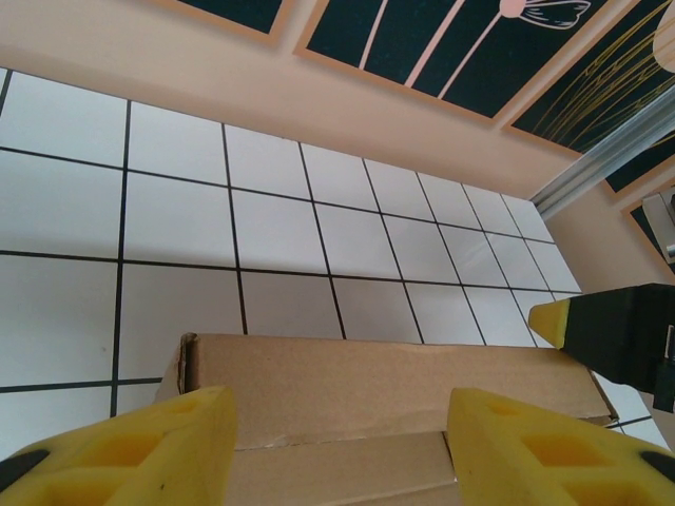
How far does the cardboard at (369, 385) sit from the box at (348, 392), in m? roughly 0.013 m
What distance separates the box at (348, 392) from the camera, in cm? roughly 19.6 cm
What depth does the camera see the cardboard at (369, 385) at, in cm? roughly 20.3 cm
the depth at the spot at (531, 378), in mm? roughly 256 mm
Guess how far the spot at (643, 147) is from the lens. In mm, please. roughly 687 mm
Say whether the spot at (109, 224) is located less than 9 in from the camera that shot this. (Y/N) N
